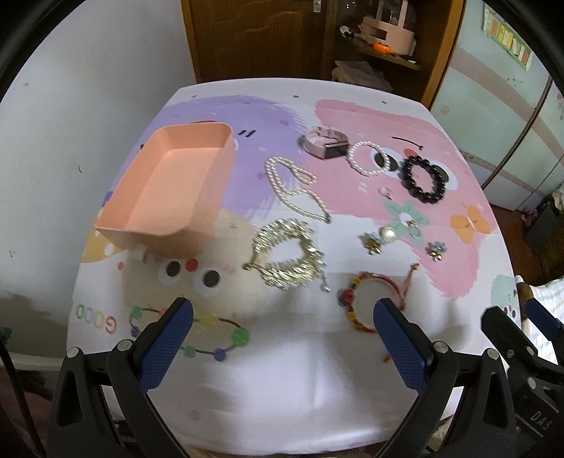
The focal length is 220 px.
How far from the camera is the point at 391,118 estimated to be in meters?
0.358

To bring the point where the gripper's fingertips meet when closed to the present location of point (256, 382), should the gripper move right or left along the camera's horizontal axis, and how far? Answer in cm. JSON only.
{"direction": "left", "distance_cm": 2.1}

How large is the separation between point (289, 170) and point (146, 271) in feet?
0.697

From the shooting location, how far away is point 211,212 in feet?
0.702

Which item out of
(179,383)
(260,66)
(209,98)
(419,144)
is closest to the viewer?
(179,383)

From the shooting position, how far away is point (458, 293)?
0.193 m

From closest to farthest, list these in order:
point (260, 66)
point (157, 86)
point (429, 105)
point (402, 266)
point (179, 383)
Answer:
point (179, 383) < point (402, 266) < point (429, 105) < point (157, 86) < point (260, 66)

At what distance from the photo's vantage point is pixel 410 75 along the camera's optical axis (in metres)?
0.653

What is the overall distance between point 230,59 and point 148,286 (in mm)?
1511

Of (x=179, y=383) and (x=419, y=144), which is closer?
(x=179, y=383)

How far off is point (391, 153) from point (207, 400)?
40.6 centimetres

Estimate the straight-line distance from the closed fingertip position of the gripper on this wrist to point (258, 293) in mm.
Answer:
73

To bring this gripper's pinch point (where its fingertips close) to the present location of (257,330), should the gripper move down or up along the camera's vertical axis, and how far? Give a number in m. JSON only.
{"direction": "down", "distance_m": 0.048}

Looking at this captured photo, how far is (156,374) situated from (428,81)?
106.0cm

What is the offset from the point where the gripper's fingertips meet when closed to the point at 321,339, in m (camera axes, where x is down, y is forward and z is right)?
(0.056, 0.049, 0.037)

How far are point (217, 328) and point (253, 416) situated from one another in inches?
3.57

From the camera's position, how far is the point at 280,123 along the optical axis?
32.4 cm

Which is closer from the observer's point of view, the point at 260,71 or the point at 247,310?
the point at 247,310

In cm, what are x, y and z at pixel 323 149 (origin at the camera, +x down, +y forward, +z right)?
(-11.8, 26.4, 5.6)

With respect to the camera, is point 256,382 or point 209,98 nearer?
point 256,382

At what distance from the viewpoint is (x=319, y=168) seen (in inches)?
10.79

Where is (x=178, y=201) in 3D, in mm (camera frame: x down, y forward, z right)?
(-46, 246, -126)

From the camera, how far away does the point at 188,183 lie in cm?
25.9

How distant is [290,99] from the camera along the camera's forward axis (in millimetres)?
368

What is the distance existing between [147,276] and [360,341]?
0.228 m

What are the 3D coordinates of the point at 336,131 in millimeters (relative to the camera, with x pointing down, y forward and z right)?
(-163, 292, 84)

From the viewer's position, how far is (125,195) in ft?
0.721
